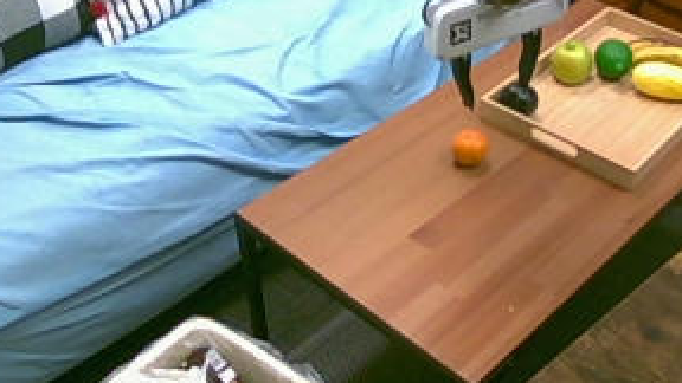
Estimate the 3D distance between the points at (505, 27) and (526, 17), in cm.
3.3
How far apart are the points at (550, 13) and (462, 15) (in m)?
0.138
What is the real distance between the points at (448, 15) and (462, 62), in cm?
8.4
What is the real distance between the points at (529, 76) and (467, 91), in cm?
9.8
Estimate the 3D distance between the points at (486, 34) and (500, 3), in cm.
17.5
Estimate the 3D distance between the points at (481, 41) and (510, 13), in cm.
5.2
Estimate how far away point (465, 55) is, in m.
1.217
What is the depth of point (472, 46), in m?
1.205
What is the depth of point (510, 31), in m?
1.224
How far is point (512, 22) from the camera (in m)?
1.218
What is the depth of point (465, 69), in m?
1.229
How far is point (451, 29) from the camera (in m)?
1.175
